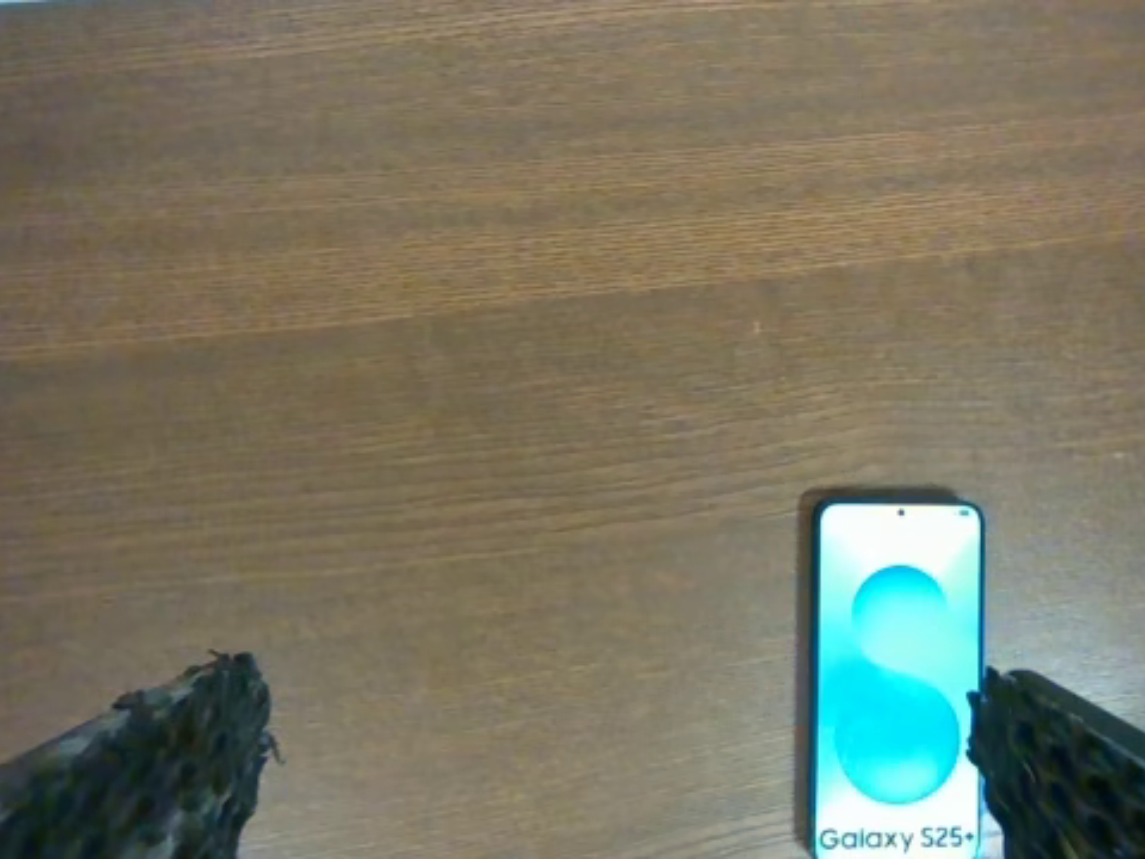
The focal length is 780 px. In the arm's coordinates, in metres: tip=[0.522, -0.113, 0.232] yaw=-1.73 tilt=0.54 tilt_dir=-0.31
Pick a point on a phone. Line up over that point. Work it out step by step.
Phone: at (900, 681)
Going straight down, the gripper lands at: (579, 549)
Error right in the picture ~ 0.142 m
Error up in the picture ~ -0.056 m
Picture right, in the arm's axes = (cos(yaw), sin(yaw)) = (cos(-1.73), sin(-1.73)) = (-0.159, -0.987)
Picture up, in the arm's axes = (-sin(yaw), cos(yaw)) = (0.987, -0.159)
Move = error right * picture right + error up * picture up = 0.142 * (-0.159, -0.987) + (-0.056) * (0.987, -0.159) = (-0.078, -0.131) m
Goal = tip + move = (0.522, -0.113) + (-0.078, -0.131) = (0.444, -0.244) m
Length of the move = sqrt((-0.078)**2 + (-0.131)**2) = 0.152 m
Lined up before the move (within 0.02 m)? 0.152 >= 0.02, so no
